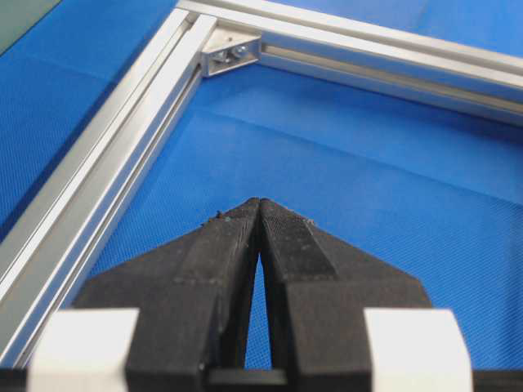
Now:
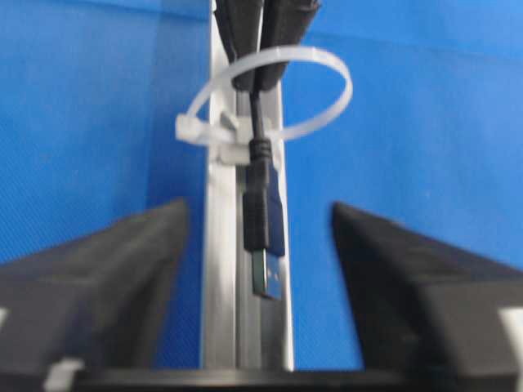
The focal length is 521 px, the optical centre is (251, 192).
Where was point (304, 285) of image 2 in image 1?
out of view
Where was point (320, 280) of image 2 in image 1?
out of view
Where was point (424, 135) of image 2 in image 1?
out of view
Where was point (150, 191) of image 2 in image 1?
out of view
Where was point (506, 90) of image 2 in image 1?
out of view
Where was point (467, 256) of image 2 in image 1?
on the gripper
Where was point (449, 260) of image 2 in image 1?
on the gripper
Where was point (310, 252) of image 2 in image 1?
out of view
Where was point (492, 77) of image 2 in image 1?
out of view
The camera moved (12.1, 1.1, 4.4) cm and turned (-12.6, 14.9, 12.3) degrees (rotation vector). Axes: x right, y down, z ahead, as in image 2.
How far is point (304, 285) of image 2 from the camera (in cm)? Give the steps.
Match in image 1: out of view, so can't triangulate
Depth ≈ 20.2 cm
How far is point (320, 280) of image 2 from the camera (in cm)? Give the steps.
Match in image 1: out of view, so can't triangulate
Depth ≈ 20.4 cm
